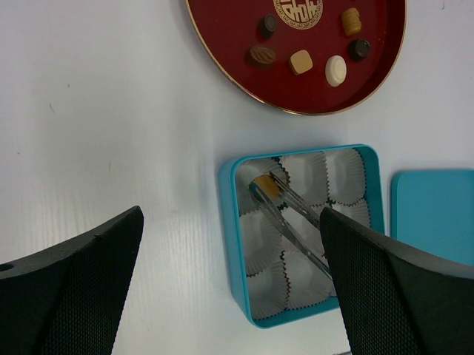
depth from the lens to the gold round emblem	368mm
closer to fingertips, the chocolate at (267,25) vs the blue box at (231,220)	the blue box
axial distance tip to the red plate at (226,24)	273mm
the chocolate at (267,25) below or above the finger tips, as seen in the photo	above
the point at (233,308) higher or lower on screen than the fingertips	lower
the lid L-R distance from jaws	right 300mm
